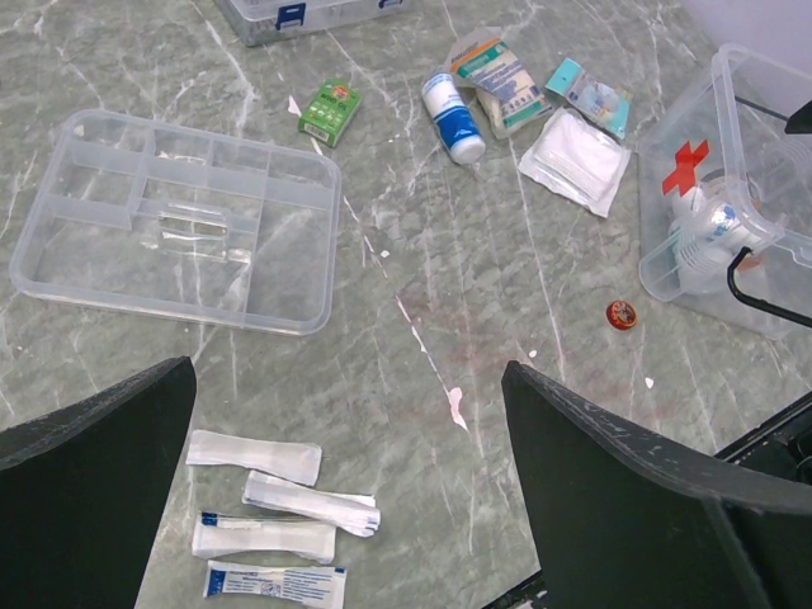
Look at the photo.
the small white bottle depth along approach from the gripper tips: 15.0 inches.
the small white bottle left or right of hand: Right.
